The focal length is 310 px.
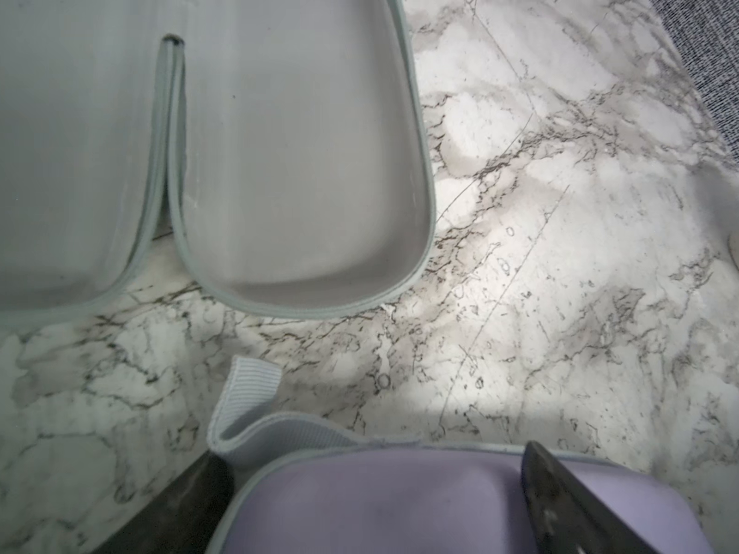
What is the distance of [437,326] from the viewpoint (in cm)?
12.4

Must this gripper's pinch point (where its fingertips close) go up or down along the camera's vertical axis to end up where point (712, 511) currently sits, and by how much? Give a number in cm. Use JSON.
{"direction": "down", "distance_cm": 6.5}

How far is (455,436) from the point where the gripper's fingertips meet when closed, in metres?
0.040

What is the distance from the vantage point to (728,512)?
0.545ft

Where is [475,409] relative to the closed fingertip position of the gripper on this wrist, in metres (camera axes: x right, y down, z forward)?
(0.042, -0.003, 0.029)

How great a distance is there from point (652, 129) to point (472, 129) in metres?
0.182

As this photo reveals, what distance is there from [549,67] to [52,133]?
0.821 ft

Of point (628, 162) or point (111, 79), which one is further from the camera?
point (628, 162)

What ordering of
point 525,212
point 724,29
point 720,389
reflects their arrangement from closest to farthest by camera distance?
1. point 525,212
2. point 720,389
3. point 724,29

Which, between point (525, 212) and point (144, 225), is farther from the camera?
point (525, 212)

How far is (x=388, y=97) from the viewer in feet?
0.440

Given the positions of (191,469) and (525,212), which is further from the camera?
(525,212)

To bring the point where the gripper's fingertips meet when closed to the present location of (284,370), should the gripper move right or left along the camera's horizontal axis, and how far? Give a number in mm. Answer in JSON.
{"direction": "left", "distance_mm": 27}

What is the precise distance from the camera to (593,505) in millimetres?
65

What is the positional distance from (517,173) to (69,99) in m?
0.182

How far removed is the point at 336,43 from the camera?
5.12 inches

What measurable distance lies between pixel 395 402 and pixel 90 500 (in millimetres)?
85

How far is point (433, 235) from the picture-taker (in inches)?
5.19

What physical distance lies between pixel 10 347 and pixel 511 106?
0.223m

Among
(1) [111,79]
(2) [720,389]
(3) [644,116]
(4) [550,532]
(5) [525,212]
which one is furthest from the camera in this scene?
(3) [644,116]

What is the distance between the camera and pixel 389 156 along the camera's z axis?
0.128 metres

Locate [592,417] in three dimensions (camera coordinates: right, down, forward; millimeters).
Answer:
(107, 63, 147)

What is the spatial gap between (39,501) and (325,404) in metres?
0.070

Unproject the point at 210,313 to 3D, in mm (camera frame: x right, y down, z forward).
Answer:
(-47, 10, 92)

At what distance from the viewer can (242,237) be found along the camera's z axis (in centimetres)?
9.8

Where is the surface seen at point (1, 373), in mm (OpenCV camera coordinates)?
(-88, 22, 74)

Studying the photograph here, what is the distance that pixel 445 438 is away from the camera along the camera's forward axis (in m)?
0.114
